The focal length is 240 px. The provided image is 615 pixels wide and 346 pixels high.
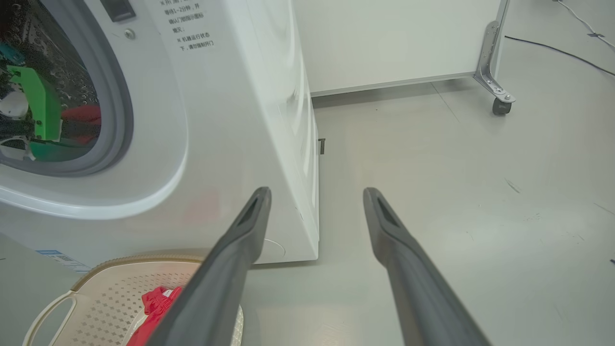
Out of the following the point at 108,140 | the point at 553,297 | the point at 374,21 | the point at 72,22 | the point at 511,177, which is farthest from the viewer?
the point at 374,21

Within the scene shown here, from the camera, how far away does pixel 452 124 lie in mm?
707

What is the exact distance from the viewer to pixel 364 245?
47.6 cm

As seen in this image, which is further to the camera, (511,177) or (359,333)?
(511,177)

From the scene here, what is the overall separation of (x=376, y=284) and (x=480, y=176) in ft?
1.22

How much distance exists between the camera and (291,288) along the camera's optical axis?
43.8 centimetres

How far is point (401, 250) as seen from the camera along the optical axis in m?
0.07

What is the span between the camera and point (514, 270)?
0.39 metres

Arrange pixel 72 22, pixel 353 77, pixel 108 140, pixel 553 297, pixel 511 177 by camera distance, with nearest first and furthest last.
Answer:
1. pixel 72 22
2. pixel 108 140
3. pixel 553 297
4. pixel 511 177
5. pixel 353 77

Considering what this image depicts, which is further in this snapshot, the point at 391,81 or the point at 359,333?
the point at 391,81

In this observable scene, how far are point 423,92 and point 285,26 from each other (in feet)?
2.21

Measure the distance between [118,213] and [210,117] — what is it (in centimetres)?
25.4

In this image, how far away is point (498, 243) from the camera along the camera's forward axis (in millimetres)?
434

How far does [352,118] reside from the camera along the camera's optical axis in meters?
0.81

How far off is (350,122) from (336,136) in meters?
0.08

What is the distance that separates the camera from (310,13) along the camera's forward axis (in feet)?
2.18

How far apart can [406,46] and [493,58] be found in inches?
11.53

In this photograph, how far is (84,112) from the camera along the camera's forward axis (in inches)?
13.18

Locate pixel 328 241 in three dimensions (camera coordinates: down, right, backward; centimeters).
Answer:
(14.6, 4.7, -49.4)

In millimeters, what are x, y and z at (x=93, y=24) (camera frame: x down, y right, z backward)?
(-121, -175, -184)

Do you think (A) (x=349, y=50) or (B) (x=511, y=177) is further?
(A) (x=349, y=50)

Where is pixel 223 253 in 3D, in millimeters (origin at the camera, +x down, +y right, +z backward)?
(23, -24, -67)

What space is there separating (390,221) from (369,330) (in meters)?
0.37
